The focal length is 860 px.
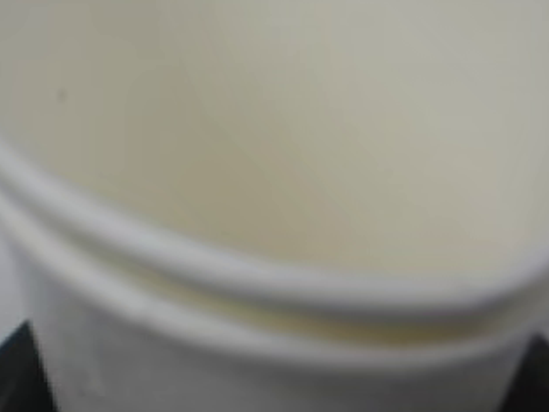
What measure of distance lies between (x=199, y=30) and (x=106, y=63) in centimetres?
1.4

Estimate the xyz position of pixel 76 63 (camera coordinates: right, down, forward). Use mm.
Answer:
(-25, -18, 109)

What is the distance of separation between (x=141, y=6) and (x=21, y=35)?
0.018m

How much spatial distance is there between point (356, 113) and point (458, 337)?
1.36 inches

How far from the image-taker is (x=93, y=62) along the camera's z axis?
0.111 meters

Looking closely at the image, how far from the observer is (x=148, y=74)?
0.387ft

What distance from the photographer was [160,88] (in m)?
0.120

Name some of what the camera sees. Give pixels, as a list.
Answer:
- cup (272, 184)

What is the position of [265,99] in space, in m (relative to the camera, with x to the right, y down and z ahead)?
(-0.001, -0.016, 0.125)

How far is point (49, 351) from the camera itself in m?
0.098

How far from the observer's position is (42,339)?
10.1cm

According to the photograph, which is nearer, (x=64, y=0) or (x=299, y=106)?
(x=64, y=0)

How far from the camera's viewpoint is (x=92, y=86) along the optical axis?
0.370 feet

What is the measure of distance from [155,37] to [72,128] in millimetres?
16

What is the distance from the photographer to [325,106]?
12.4 cm

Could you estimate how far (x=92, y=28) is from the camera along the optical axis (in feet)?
0.356
